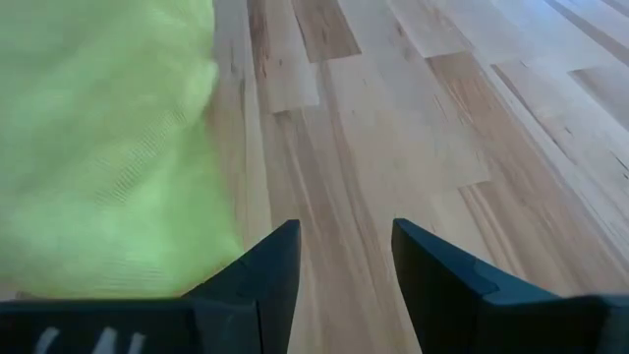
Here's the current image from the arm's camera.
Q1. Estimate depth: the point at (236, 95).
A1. 23.6 centimeters.

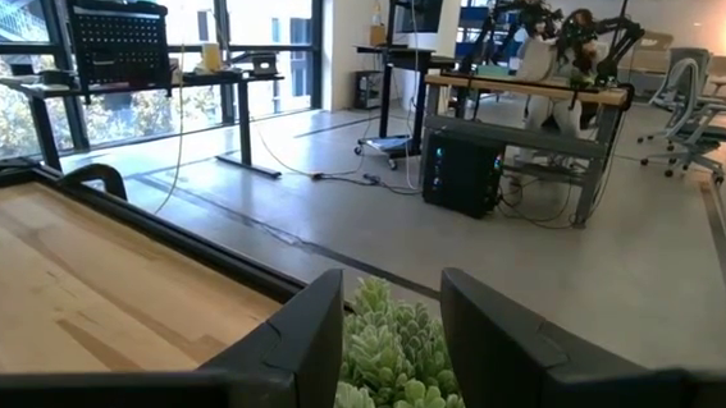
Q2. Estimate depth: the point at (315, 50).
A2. 532.9 centimeters.

